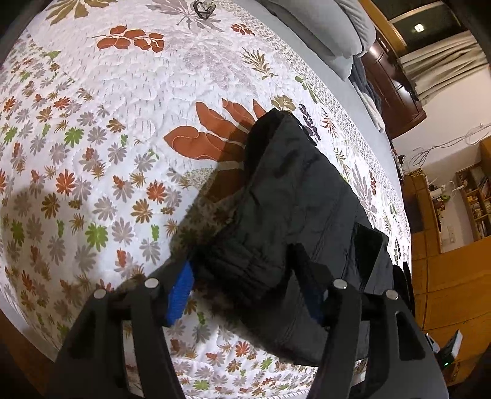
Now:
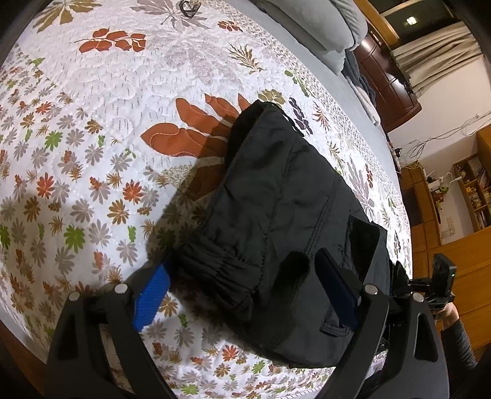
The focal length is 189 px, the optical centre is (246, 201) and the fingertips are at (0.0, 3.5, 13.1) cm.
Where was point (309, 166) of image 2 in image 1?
[320, 174]
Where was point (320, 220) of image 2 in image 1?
[327, 225]
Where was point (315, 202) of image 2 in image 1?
[324, 208]
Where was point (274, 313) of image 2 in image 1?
[288, 310]
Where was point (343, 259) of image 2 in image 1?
[348, 263]
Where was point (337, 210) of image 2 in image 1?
[343, 216]
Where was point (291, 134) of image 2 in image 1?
[305, 143]
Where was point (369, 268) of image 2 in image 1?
[371, 273]
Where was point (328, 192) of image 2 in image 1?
[336, 199]
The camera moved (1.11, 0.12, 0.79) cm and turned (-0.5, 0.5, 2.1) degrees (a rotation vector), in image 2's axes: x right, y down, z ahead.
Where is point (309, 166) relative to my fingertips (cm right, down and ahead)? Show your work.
In image 1: (320, 174)
Lens distortion: small
Corrected for the turn = (320, 174) rotated by (0.5, -0.5, -2.1) degrees = (317, 170)
Disparity in x = 317 - 309 = 8 px, too small to triangulate
Estimated depth ~ 14.3 cm
Right of the camera ~ 5.0 cm
Down from the camera ~ -2.8 cm
From the fingertips = (right, down, depth) - fingertips = (5.0, -2.8, 14.3) - (0.0, 3.5, 13.1) = (5.0, -6.3, 1.2) cm
Between the fingers? no
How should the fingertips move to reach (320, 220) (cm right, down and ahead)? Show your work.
In image 1: (327, 225)
Lens distortion: small
Corrected for the turn = (327, 225) rotated by (0.5, -0.5, -2.1) degrees = (326, 220)
Disparity in x = 326 - 320 = 6 px, too small to triangulate
Estimated depth ~ 13.7 cm
Right of the camera ~ 5.7 cm
Down from the camera ~ 1.4 cm
From the fingertips = (right, down, depth) - fingertips = (5.7, 1.4, 13.7) - (0.0, 3.5, 13.1) = (5.7, -2.1, 0.6) cm
Between the fingers? no
